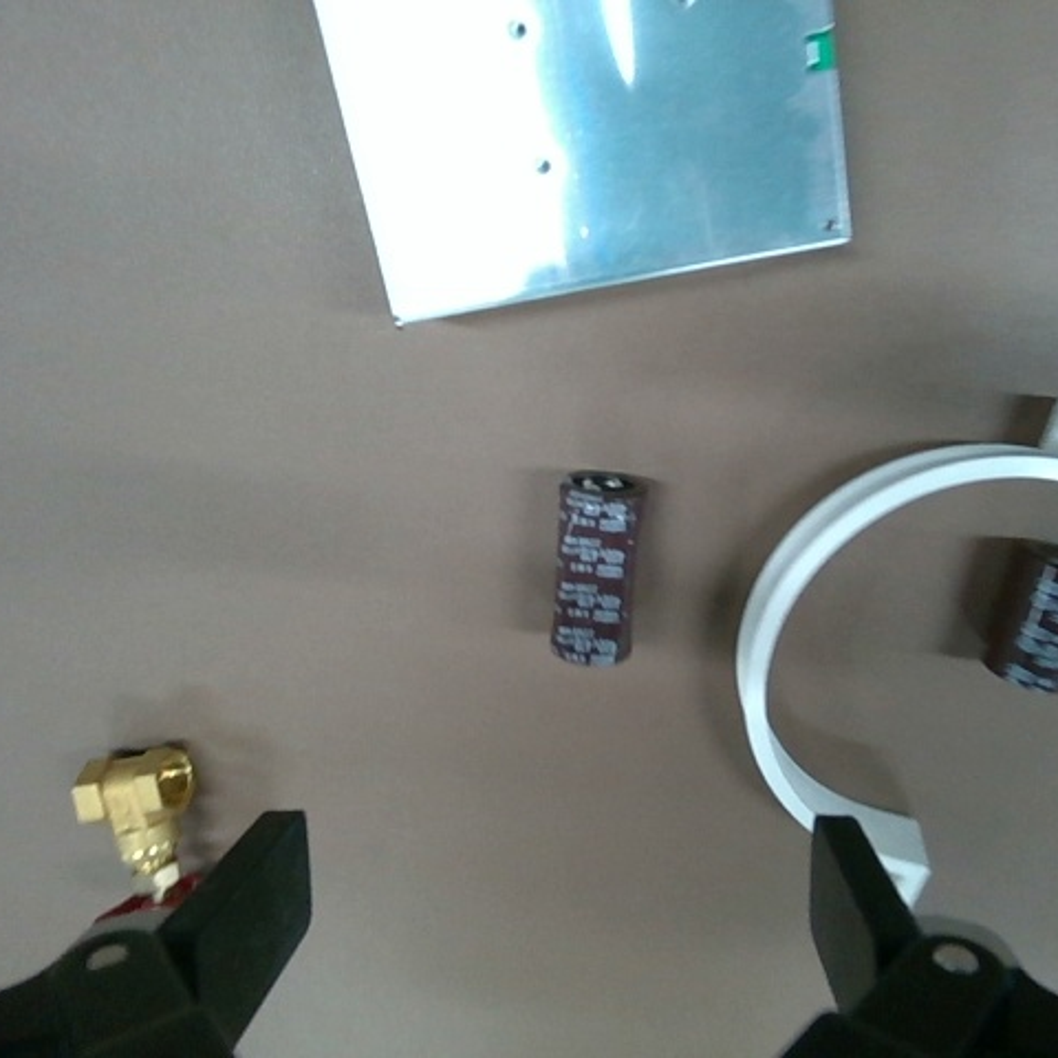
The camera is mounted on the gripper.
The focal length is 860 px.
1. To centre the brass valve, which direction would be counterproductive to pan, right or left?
Right.
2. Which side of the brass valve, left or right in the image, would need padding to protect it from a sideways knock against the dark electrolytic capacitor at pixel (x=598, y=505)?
Right.
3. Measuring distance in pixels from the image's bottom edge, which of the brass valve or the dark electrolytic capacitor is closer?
The brass valve.
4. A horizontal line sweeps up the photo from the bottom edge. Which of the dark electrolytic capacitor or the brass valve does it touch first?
The brass valve.
